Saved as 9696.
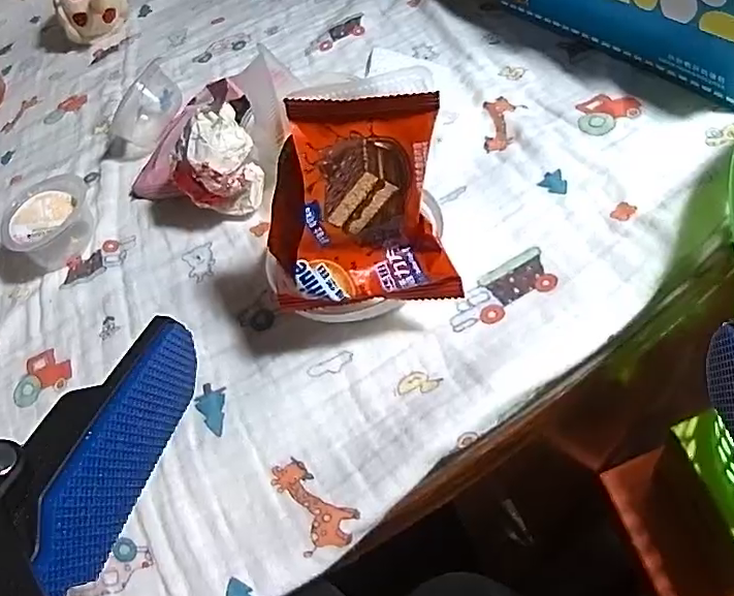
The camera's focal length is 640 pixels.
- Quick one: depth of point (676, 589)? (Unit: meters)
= 0.43
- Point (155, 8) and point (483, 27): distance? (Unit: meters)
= 0.36
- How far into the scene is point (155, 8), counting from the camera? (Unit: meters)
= 0.59
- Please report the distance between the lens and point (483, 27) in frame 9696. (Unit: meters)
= 0.44
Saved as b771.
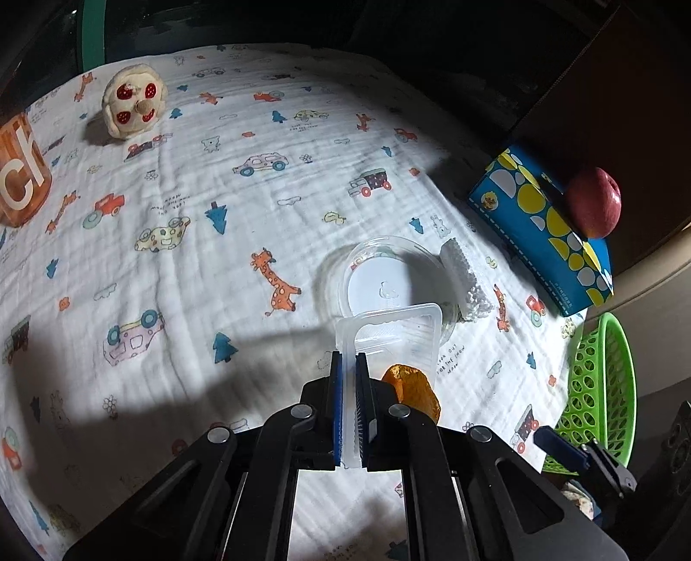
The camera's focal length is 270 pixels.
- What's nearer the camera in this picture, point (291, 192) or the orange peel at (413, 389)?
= orange peel at (413, 389)
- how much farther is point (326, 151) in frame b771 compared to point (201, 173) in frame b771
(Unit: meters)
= 0.06
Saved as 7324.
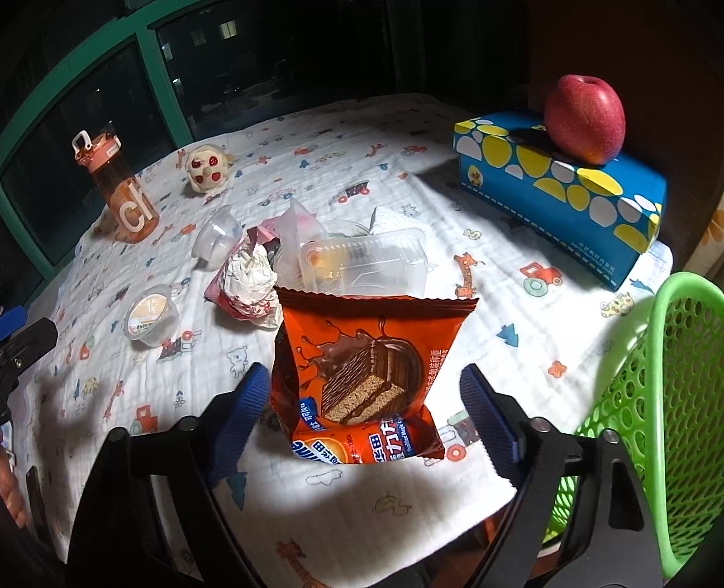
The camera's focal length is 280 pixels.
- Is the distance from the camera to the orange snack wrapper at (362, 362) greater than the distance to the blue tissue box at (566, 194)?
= Nope.
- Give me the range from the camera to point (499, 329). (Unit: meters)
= 0.18
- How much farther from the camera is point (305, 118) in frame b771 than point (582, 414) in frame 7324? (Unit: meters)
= 0.15
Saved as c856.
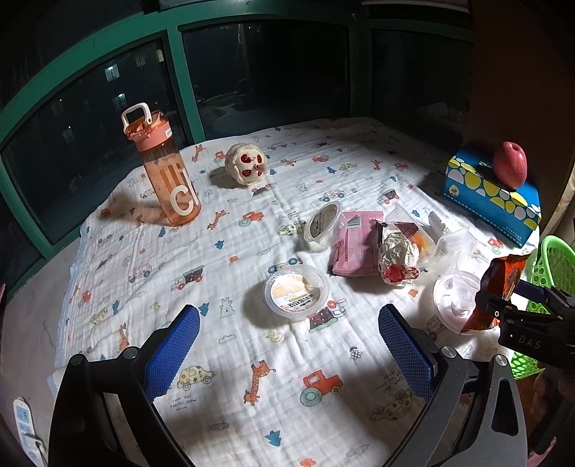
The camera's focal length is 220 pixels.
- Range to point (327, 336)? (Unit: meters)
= 0.23
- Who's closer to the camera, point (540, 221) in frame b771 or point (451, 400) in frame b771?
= point (451, 400) in frame b771
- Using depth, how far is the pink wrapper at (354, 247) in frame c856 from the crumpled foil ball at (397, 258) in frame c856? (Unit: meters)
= 0.07
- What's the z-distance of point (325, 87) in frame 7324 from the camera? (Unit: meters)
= 0.56
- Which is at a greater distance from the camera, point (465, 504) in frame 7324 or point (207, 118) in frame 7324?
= point (207, 118) in frame 7324
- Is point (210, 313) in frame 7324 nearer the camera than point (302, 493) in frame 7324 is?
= Nope.
